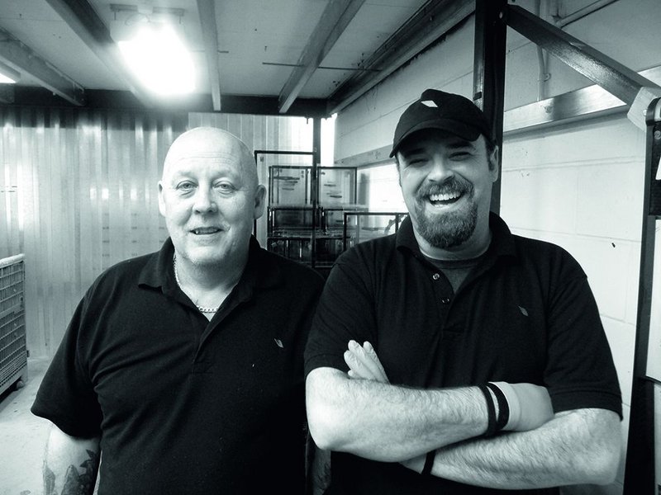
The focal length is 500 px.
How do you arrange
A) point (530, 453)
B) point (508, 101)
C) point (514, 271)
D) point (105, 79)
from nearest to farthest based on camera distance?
point (530, 453) → point (514, 271) → point (508, 101) → point (105, 79)

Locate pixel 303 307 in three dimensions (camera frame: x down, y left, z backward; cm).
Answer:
(17, 8, -143)

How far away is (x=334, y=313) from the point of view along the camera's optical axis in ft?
4.18

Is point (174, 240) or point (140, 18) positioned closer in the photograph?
point (174, 240)

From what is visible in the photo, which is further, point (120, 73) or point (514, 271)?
point (120, 73)

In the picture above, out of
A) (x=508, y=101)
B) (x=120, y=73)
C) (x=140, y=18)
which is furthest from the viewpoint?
(x=120, y=73)

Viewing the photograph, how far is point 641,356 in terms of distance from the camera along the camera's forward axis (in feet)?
3.58

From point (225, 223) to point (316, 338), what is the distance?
41 centimetres

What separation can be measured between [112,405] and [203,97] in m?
4.50

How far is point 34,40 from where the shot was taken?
355 cm

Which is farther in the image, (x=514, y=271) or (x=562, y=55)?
(x=562, y=55)

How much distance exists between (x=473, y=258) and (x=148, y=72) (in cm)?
308

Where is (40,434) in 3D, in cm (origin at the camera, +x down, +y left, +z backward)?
(138, 214, -372)

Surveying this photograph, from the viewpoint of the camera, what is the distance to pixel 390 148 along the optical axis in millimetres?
3564

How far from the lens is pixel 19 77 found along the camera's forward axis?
160 inches

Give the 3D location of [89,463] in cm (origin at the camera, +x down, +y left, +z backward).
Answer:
(62, 69, -146)

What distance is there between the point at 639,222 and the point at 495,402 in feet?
3.01

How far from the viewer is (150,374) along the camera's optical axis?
131 centimetres

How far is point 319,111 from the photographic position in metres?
5.50

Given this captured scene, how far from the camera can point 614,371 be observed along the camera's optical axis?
113 centimetres

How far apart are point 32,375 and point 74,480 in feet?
14.0

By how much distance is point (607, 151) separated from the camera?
1723 millimetres

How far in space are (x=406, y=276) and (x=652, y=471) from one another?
0.67 metres
